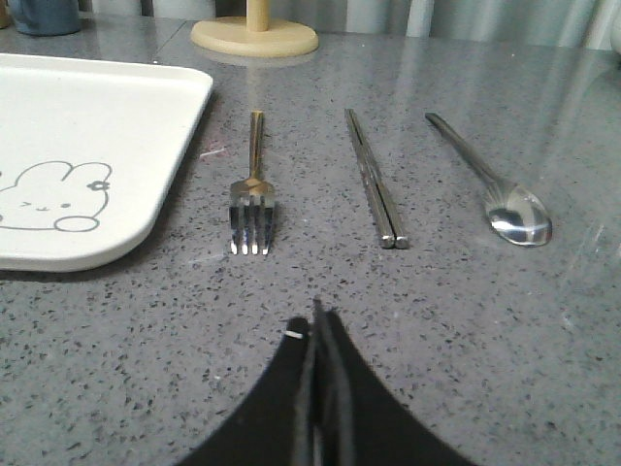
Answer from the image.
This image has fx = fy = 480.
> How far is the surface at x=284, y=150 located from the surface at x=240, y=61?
Roughly 21.2 cm.
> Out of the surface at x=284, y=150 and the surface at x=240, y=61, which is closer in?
The surface at x=284, y=150.
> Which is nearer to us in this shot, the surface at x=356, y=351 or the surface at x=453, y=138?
The surface at x=356, y=351.
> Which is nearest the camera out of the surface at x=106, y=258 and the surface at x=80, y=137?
The surface at x=106, y=258.
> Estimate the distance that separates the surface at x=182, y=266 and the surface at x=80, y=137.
Roughly 15.5 cm.
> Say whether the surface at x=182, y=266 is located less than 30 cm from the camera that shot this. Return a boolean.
True
